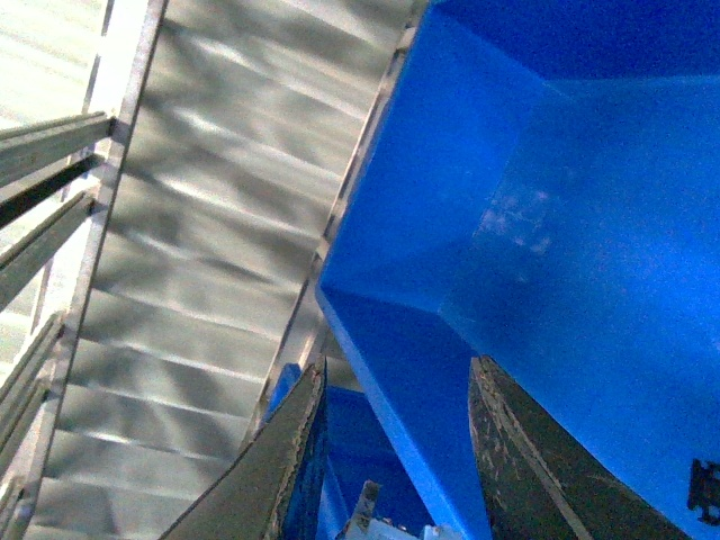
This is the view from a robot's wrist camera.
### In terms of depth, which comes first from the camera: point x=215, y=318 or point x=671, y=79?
point x=671, y=79

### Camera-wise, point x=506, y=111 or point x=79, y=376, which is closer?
point x=506, y=111

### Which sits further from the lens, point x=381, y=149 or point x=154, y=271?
point x=154, y=271

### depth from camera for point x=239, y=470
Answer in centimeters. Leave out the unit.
7

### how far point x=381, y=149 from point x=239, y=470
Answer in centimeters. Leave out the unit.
45

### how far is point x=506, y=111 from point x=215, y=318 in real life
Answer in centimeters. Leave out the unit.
77

